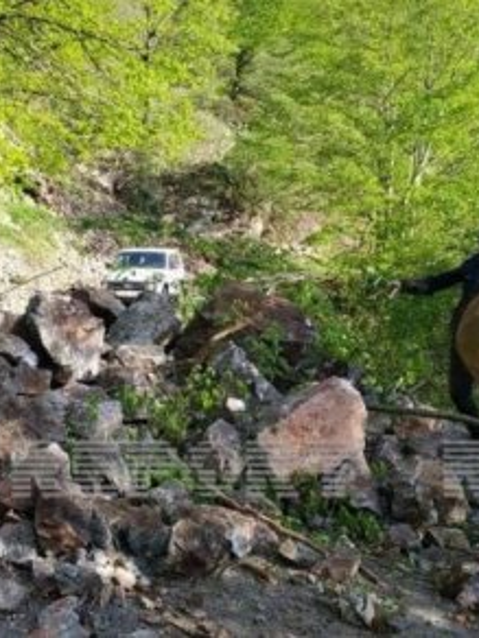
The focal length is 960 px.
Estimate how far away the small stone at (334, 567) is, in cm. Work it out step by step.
Opposite edges: (313, 570), (359, 569)
Actual size ≈ 26.4 cm
Size in the image = sqrt((359 - 313)^2 + (570 - 569)^2) = 46 px
Depth = focal length * actual size / size in the image = 960 * 26.4 / 46 = 551.0 cm
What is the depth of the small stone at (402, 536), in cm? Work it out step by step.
Opposite edges: (386, 536), (421, 536)
Actual size ≈ 22.1 cm
Size in the image = 421 - 386 = 35 px
Depth = focal length * actual size / size in the image = 960 * 22.1 / 35 = 606.2 cm
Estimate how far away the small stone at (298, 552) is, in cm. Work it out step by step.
Opposite edges: (278, 545), (319, 559)
Actual size ≈ 25.9 cm
Size in the image = sqrt((319 - 278)^2 + (559 - 545)^2) = 43 px
Depth = focal length * actual size / size in the image = 960 * 25.9 / 43 = 578.2 cm
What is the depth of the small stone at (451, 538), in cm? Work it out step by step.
Opposite edges: (427, 535), (468, 540)
Actual size ≈ 26.9 cm
Size in the image = sqrt((468 - 427)^2 + (540 - 535)^2) = 41 px
Depth = focal length * actual size / size in the image = 960 * 26.9 / 41 = 629.9 cm
